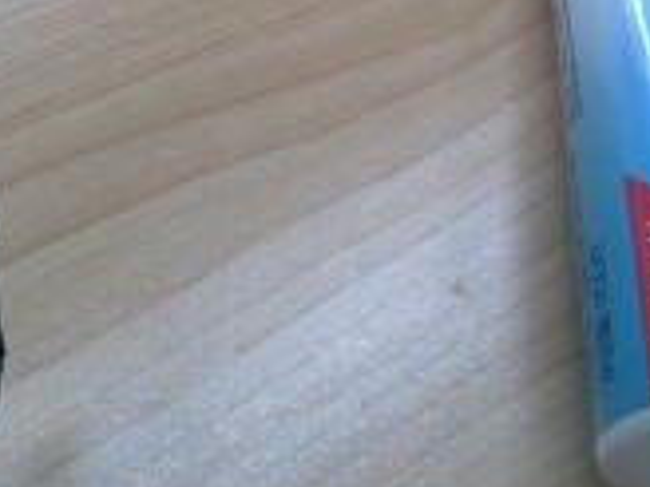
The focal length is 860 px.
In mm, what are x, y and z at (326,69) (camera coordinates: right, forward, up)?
(0, 171, 35)

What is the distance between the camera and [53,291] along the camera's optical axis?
0.458 ft

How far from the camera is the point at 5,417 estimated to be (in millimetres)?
128

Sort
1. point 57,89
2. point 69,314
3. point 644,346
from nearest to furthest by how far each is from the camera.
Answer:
point 644,346 < point 69,314 < point 57,89

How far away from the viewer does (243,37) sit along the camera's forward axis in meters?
0.173

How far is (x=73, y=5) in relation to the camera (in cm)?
17.1

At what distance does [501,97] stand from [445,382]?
0.207 ft

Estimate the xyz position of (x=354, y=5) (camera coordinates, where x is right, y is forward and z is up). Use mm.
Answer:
(6, 181, 50)

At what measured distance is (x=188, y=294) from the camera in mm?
142

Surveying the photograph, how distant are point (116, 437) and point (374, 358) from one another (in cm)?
4.3

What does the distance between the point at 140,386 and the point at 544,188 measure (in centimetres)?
8.3

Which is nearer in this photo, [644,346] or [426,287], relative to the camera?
[644,346]

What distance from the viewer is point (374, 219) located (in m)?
0.155

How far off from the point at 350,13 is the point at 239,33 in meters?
0.024

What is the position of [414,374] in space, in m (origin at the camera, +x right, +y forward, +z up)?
(0.014, 0.141, -0.021)

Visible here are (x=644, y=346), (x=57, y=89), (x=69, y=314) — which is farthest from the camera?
(x=57, y=89)

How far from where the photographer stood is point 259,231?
15.0 centimetres

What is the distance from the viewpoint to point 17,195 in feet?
0.483

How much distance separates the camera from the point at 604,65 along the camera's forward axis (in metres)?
0.149

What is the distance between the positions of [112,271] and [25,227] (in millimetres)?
17

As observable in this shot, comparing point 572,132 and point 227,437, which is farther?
point 572,132

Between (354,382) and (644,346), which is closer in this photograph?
(644,346)

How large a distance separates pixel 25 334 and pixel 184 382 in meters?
0.027
